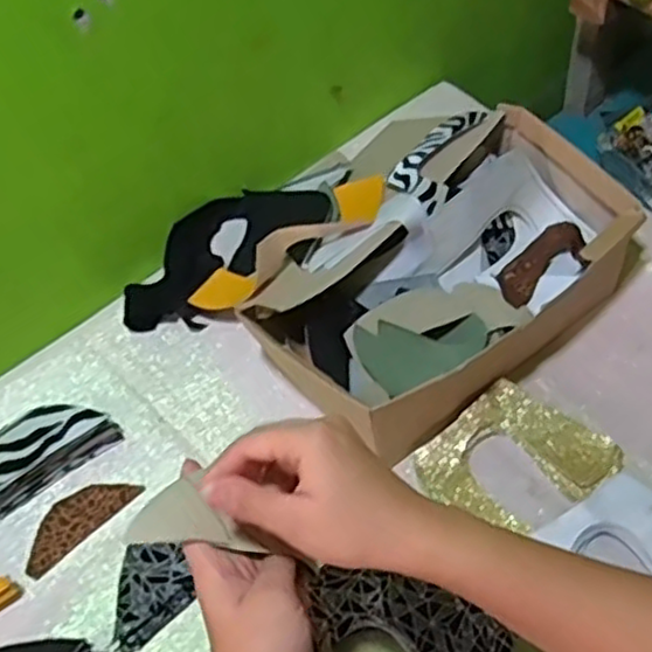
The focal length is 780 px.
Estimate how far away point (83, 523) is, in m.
0.662
